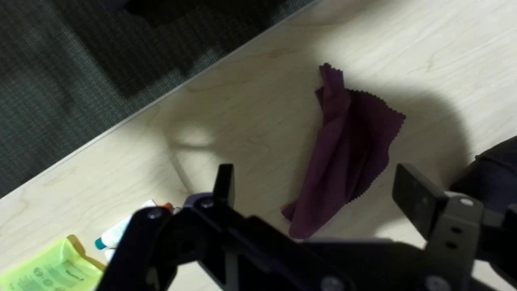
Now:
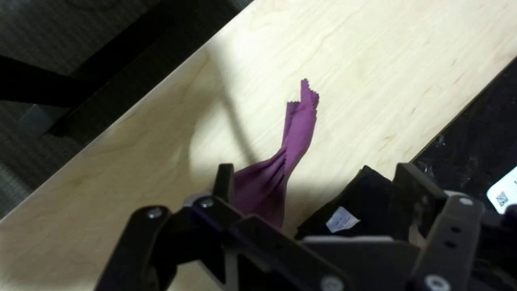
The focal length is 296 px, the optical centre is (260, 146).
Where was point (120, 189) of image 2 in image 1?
[314, 68]
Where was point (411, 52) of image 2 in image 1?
out of view
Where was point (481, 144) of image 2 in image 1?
out of view
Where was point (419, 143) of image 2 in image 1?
out of view
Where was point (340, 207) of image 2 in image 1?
out of view
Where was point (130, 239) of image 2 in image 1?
on the gripper
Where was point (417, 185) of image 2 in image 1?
on the gripper
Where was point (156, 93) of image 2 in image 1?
out of view
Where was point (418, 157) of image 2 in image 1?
out of view
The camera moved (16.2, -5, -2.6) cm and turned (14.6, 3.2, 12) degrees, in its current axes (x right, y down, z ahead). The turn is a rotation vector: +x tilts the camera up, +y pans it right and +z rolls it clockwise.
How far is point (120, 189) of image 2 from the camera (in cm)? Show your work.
Match in image 1: (314, 68)
Lens distortion: small
Corrected for the turn = (314, 68) rotated by (-14.6, -3.2, -12) degrees = (287, 138)
Parallax in x = 287 - 120 = 167 px
Pixels from centre = 287 - 260 = 27 px
Depth = (focal length × move right - pixels from centre × move ahead) / parallax = (296 × 16.2 - 27 × (-2.6)) / 167 = (4795.2 - (-70.2)) / 167 = 4865.4 / 167 = 29.1 cm
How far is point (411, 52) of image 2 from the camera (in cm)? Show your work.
Match in image 1: out of view, so can't triangulate
Estimated depth ≈ 32.7 cm
